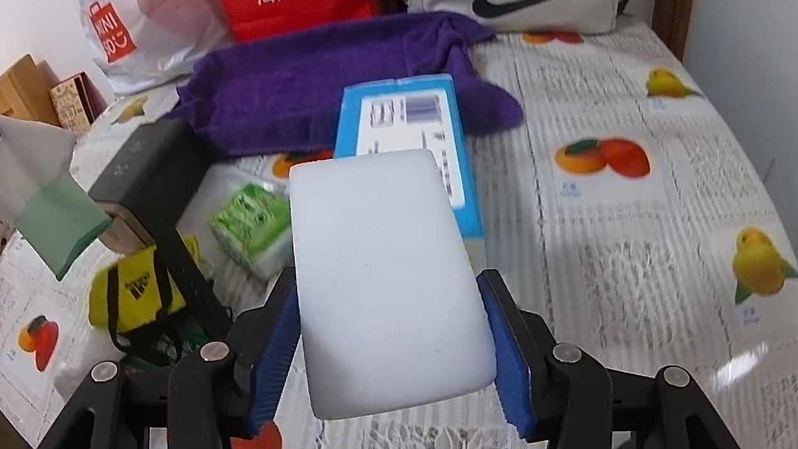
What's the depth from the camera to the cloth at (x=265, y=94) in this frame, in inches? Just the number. 17
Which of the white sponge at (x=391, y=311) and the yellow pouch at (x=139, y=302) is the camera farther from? yellow pouch
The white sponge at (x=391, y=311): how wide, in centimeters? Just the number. 5
